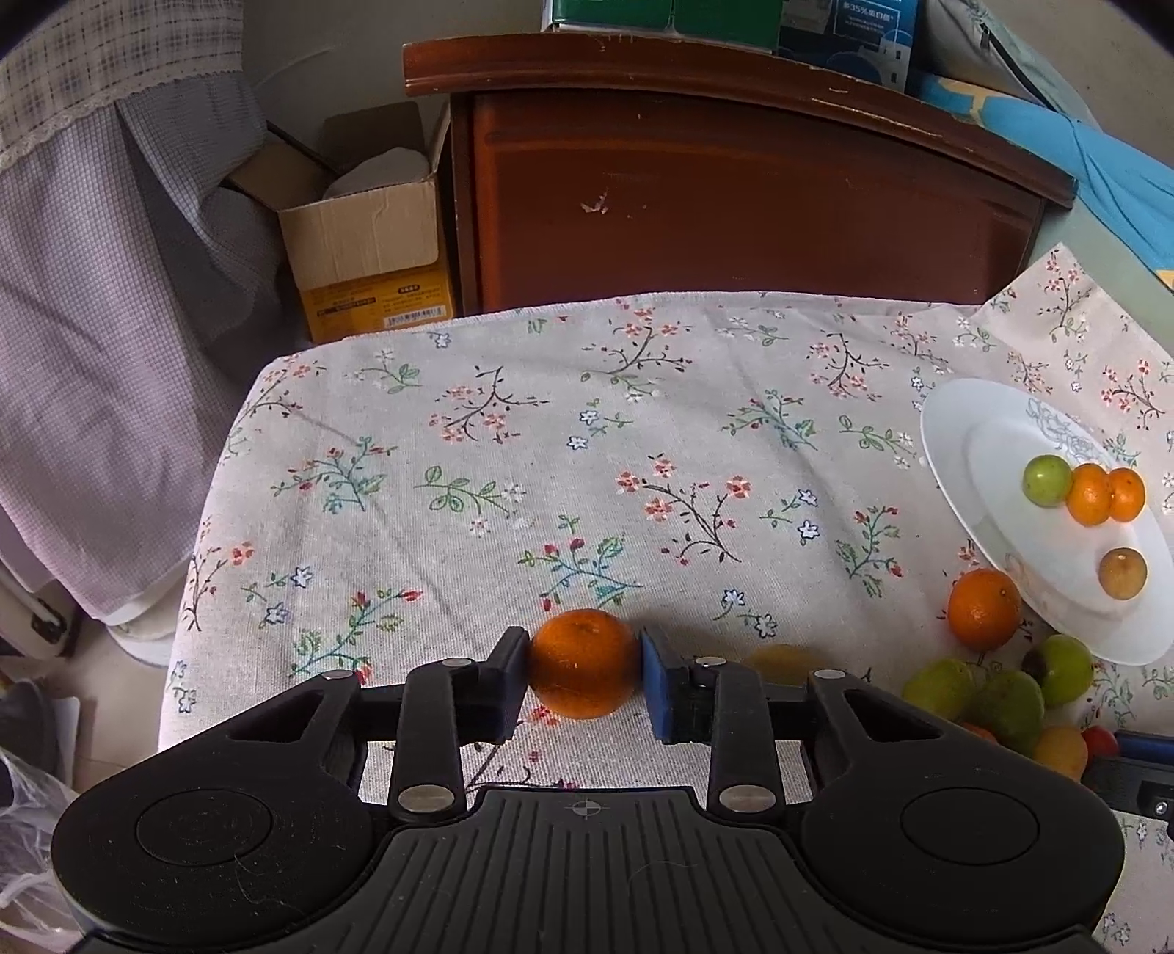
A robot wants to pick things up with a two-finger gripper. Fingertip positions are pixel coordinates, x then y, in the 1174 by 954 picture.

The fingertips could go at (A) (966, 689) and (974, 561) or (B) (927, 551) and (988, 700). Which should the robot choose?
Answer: B

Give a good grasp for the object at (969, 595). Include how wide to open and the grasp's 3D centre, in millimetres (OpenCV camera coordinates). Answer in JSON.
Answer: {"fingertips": [[933, 570], [1015, 671]], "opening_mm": 56, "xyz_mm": [153, 45, 175]}

